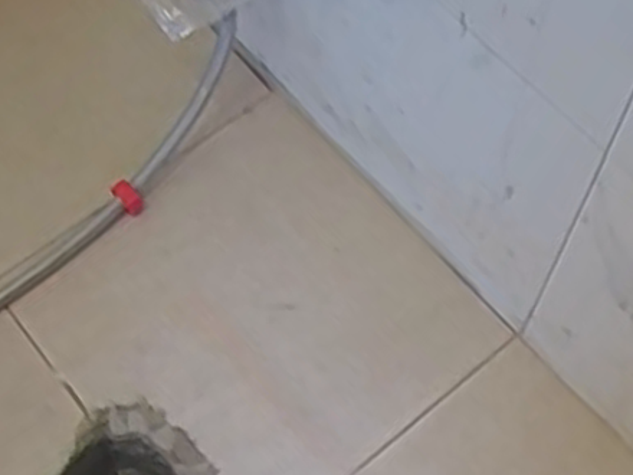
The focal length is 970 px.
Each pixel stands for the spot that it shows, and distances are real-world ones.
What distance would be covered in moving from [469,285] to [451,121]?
17.4cm

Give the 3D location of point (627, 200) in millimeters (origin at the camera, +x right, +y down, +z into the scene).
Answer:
(162, -19, 498)

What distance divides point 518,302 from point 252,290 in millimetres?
204

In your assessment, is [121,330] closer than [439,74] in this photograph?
No

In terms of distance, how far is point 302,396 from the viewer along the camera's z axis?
0.721 meters

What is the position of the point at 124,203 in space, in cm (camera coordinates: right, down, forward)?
(-15.1, -2.7, 77.6)

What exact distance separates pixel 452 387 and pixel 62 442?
0.937ft

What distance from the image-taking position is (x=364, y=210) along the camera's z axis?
757mm

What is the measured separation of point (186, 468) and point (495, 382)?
0.235 meters

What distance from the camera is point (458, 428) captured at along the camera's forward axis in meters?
0.706

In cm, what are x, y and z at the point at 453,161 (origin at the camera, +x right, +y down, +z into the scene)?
(9.1, -5.0, 63.7)

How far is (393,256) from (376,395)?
108mm

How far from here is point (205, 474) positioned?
0.698m

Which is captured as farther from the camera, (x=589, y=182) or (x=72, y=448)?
(x=72, y=448)

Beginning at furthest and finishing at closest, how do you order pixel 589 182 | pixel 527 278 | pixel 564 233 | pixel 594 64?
1. pixel 527 278
2. pixel 564 233
3. pixel 589 182
4. pixel 594 64

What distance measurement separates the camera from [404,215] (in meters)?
0.746

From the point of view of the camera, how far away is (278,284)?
751 millimetres

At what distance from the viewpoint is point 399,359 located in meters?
0.721

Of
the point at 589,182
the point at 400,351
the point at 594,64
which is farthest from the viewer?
the point at 400,351

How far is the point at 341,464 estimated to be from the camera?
2.298 ft

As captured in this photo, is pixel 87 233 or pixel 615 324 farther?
pixel 87 233

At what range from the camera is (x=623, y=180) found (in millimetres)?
491

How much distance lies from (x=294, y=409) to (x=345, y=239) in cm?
13.8
